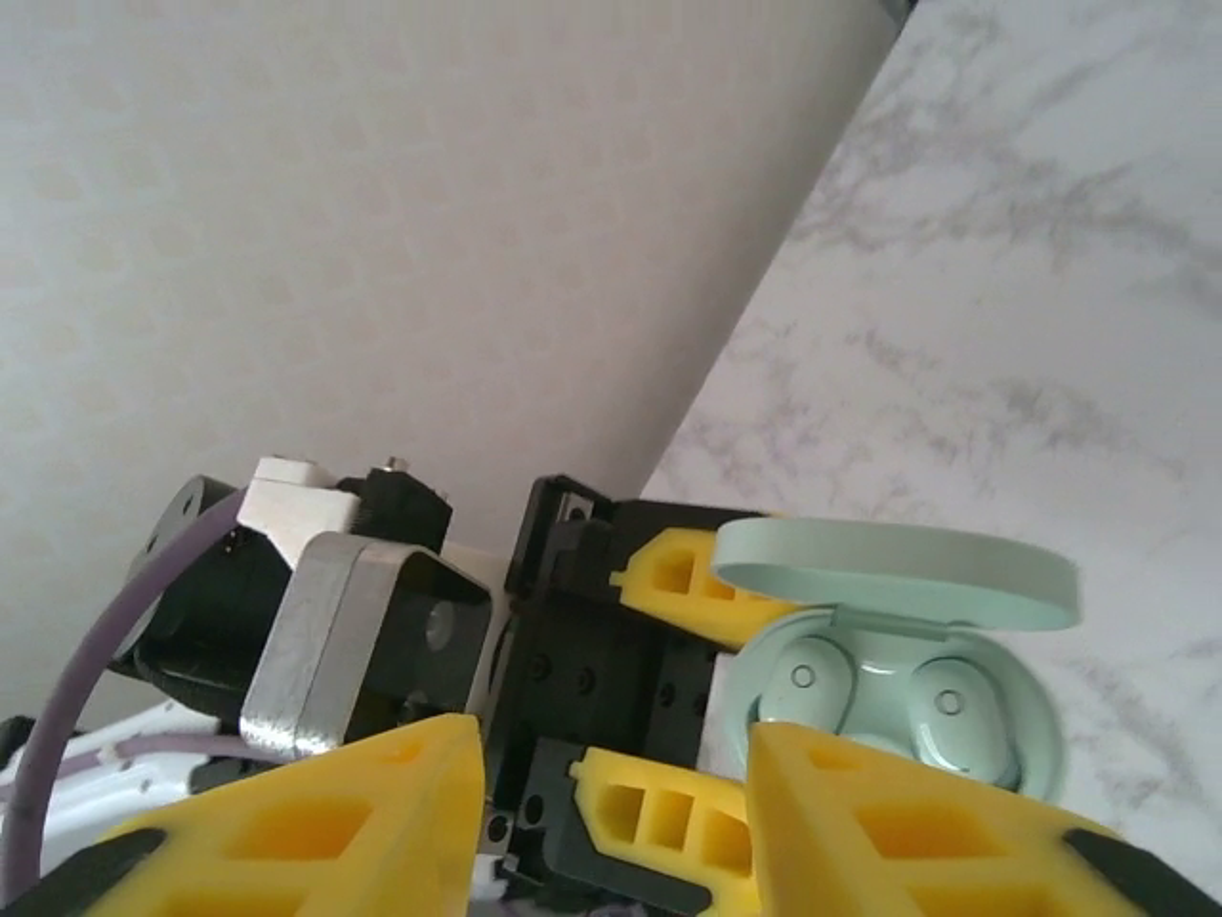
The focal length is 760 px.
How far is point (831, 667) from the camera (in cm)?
13.9
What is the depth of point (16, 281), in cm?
51.7
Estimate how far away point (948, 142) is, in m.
0.610
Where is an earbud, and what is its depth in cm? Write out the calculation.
Location: (957, 711)
Endpoints: (912, 738), (1007, 716)
Size in pixels = sqrt((1007 - 912)^2 + (738 - 716)^2) = 98 px
True size ≈ 1.6 cm
Depth = focal length * true size / size in pixels = 760 * 1.6 / 98 = 12.4 cm
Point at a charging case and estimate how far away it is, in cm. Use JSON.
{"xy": [881, 660], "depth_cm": 13.8}
